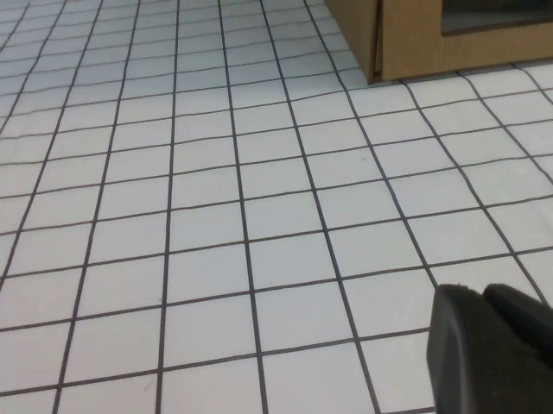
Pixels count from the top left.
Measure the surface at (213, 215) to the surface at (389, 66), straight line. 19.4 cm
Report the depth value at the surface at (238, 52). 50.5 cm
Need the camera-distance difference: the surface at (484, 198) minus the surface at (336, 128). -7.1 cm
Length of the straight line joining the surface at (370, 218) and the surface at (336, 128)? 10.2 cm
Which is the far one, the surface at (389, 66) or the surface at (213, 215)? the surface at (389, 66)
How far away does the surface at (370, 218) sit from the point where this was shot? 31.8 cm
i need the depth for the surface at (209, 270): 29.8 cm
